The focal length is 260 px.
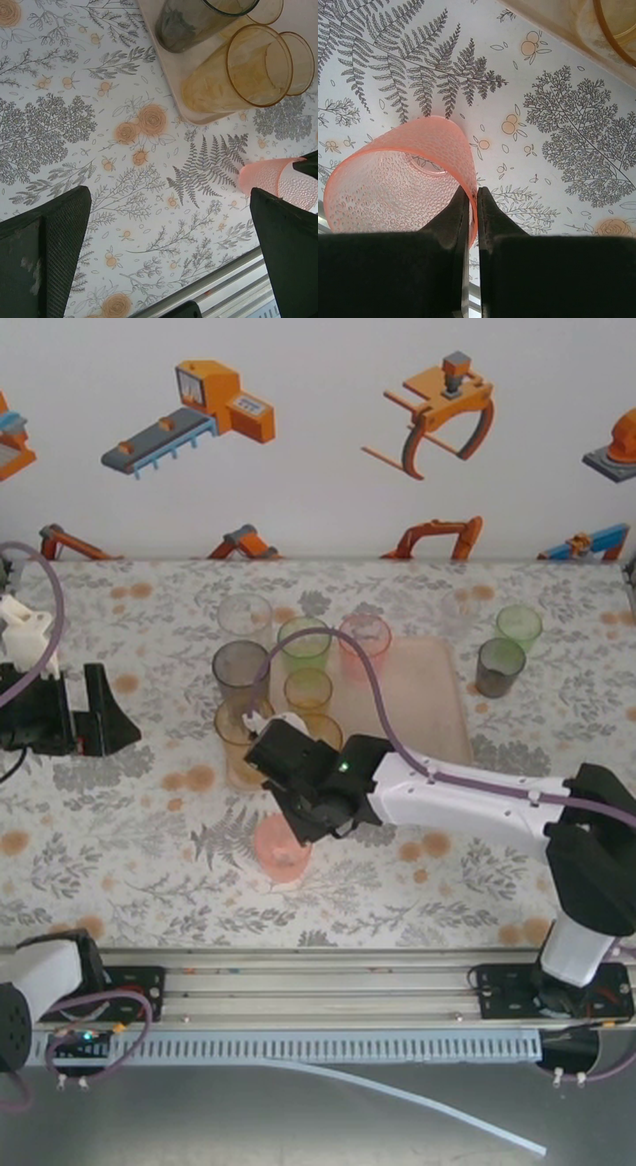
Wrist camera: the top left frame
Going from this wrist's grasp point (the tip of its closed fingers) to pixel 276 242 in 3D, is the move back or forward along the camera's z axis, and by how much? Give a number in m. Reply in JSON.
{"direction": "back", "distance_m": 0.039}

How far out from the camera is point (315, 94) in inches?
18.41

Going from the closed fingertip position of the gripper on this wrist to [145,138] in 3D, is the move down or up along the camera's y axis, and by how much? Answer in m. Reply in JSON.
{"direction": "up", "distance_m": 0.049}

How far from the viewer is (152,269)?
1.238 ft

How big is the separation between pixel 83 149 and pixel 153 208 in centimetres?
12.8

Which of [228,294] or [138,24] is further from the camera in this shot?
[228,294]

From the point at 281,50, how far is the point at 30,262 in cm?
29.2

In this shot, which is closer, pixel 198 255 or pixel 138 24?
pixel 138 24

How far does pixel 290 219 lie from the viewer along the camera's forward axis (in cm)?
9.6

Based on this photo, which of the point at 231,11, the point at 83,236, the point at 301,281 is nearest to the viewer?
the point at 301,281

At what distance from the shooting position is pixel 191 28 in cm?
28.7

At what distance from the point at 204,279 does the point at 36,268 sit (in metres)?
0.367

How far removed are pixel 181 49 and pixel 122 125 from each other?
134 mm

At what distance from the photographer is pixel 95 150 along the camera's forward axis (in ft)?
1.139

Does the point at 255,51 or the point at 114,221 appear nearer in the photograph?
the point at 255,51

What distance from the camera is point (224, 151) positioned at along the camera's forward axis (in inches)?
16.10

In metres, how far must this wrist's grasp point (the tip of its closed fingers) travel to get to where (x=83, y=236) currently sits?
0.053

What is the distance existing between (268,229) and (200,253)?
11.97 inches

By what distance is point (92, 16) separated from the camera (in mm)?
341

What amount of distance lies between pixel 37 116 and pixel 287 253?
1.031 ft

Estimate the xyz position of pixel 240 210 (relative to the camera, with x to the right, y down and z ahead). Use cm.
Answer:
(13.5, 8.6, 42.2)

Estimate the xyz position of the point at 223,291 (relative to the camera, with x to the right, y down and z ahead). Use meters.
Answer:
(0.106, 0.217, 0.417)

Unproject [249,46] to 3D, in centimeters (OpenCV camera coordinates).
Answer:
(10.1, -12.5, 28.5)

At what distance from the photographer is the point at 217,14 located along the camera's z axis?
242mm

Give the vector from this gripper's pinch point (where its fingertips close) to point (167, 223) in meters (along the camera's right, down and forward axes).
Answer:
(0.006, 0.076, 0.233)

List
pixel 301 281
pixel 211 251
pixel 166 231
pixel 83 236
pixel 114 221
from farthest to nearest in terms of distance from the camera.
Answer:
pixel 211 251 → pixel 166 231 → pixel 114 221 → pixel 83 236 → pixel 301 281

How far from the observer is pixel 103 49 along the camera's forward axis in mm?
347
